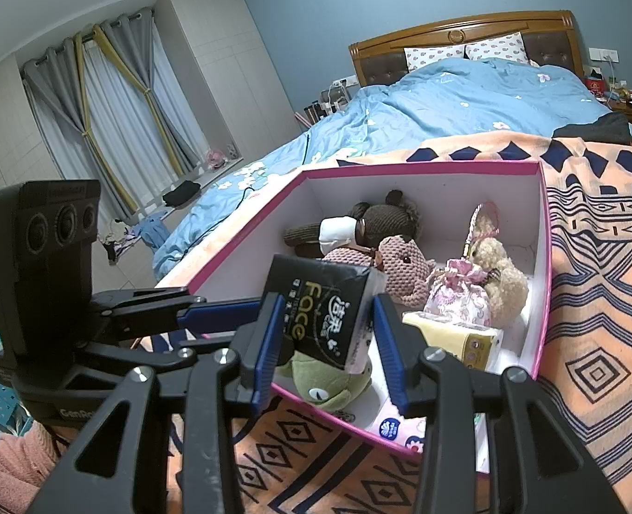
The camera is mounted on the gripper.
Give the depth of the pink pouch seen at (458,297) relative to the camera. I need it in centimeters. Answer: 20.5 cm
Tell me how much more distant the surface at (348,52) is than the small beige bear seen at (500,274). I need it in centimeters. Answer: 178.0 cm
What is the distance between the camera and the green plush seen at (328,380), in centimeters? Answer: 19.6 cm
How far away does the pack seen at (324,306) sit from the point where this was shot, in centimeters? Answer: 12.7 cm
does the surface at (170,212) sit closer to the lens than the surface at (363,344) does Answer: no
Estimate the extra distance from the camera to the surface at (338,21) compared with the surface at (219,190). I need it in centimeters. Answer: 62.9 cm
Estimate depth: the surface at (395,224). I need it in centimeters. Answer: 28.6 cm
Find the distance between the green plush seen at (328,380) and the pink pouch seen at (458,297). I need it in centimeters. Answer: 11.9 cm
